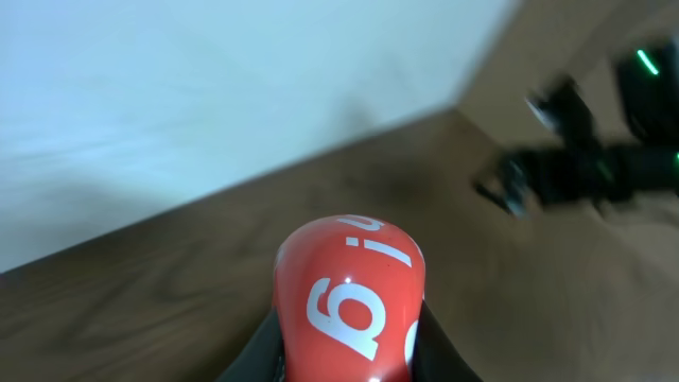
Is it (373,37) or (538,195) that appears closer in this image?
(538,195)

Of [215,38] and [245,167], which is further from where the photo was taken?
[245,167]

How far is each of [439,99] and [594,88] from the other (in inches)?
12.77

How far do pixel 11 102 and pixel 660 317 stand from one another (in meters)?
0.950

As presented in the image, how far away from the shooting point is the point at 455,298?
51.3 cm

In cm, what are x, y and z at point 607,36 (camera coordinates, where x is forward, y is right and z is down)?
(63.2, 49.2, -28.8)

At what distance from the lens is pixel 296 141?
1.841 feet

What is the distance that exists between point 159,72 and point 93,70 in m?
0.053

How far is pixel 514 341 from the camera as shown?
493 mm

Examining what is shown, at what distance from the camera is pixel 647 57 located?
0.827 ft

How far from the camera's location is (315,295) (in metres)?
0.070

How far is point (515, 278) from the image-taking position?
57.8cm

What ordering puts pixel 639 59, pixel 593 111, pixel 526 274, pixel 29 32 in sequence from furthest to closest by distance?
pixel 593 111
pixel 526 274
pixel 639 59
pixel 29 32

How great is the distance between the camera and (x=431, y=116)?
862 mm

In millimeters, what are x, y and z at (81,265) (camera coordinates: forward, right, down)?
(385, -295, 83)

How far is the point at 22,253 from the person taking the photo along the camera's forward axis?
1.164 ft

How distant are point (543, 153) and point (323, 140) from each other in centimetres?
36.9

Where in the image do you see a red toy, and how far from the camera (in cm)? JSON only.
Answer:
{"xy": [350, 297], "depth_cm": 6.9}
